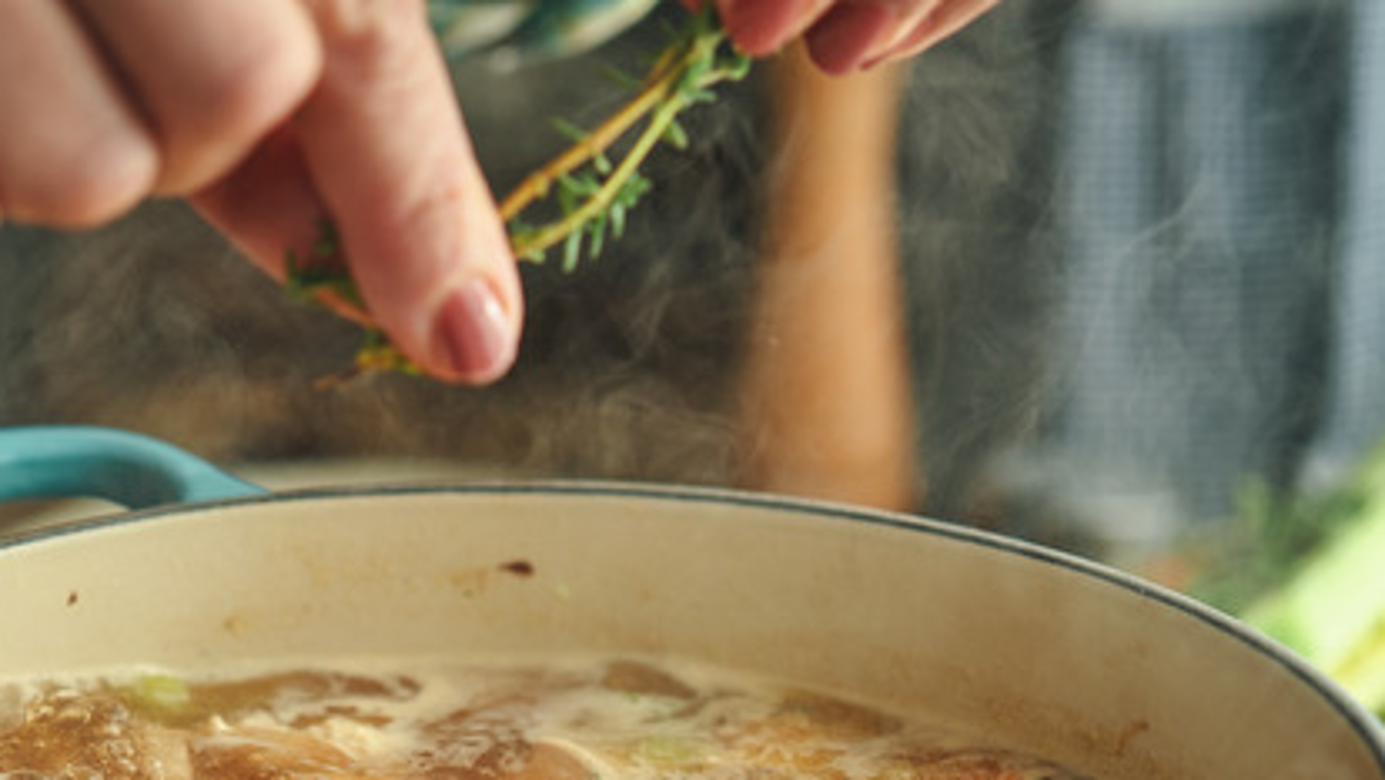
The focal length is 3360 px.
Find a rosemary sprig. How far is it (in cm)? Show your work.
Position in the image: (563, 182)
Edge pixels: (342, 376), (747, 58)
Span in pixels = √((747 − 342)² + (376 − 58)²) = 515 px
Physical span ≈ 7.7 cm
Depth = focal length × physical span / span in pixels = 3360 × 7.7 / 515 = 50.2 cm
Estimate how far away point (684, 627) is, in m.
0.58
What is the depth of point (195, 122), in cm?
42.3
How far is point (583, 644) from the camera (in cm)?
59.6
